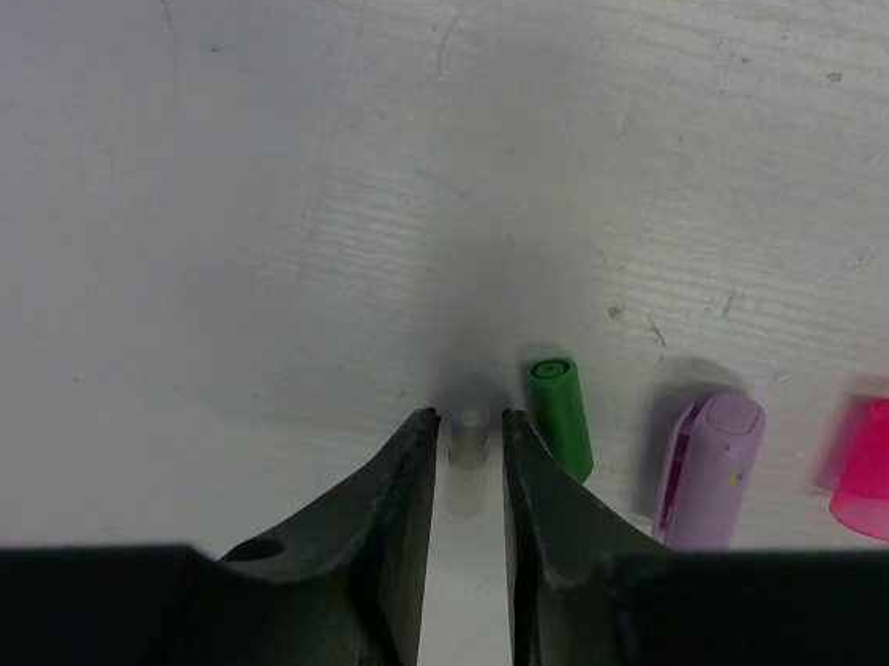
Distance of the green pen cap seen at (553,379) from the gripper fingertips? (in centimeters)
2.2 cm
